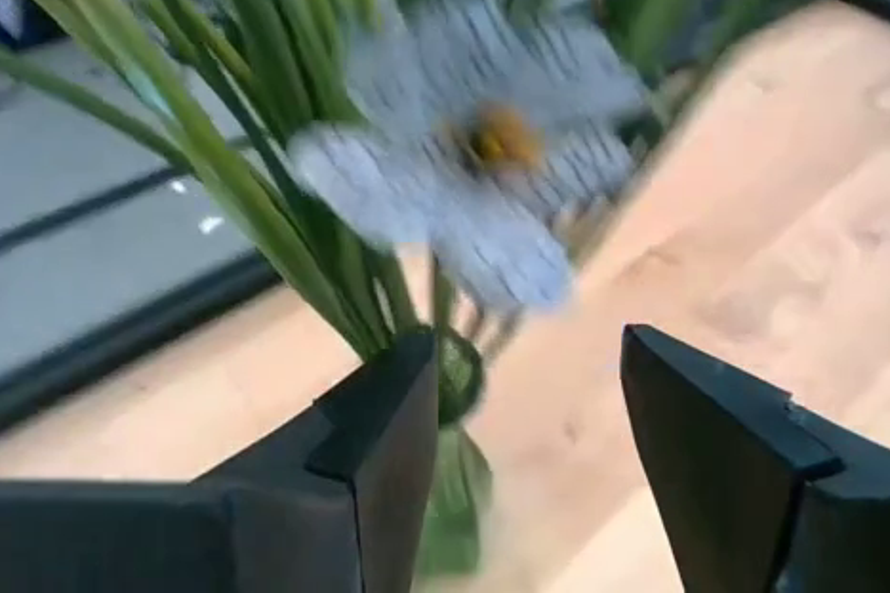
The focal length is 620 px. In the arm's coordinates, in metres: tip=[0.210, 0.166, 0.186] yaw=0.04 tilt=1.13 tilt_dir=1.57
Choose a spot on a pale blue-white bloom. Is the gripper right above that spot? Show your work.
Pale blue-white bloom: at (469, 147)
Where the gripper would land: (530, 364)
Offset right in the picture ≈ -0.015 m
Offset up in the picture ≈ -0.001 m
Picture right, in the arm's axes = (cos(yaw), sin(yaw)) = (cos(0.04), sin(0.04)) = (0.999, 0.040)
Picture up, in the arm's axes = (-sin(yaw), cos(yaw)) = (-0.040, 0.999)
Move = offset right * picture right + offset up * picture up = -0.015 * (0.999, 0.040) + (-0.001) * (-0.040, 0.999) = (-0.015, -0.002) m
Goal = tip + move = (0.210, 0.166) + (-0.015, -0.002) = (0.195, 0.164) m
Distance to move = sqrt((-0.015)^2 + (-0.002)^2) = 0.015 m
Lined up (within 0.02 m)? 0.015 < 0.02, so yes
